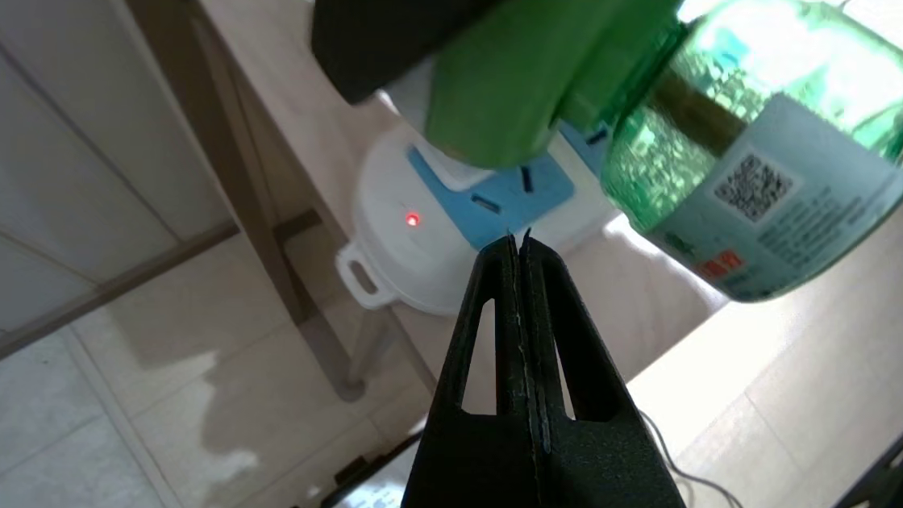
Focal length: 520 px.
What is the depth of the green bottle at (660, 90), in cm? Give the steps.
Actual span ≈ 7.0 cm
Edge pixels: (497, 8), (894, 208)
Span in pixels = √((894 − 497)² + (208 − 8)²) = 445 px
Depth = focal length × actual span ÷ span in pixels = 520 × 7.0 ÷ 445 = 8.2 cm
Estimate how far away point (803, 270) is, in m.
0.09
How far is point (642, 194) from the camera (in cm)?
10.1
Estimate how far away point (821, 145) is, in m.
0.08
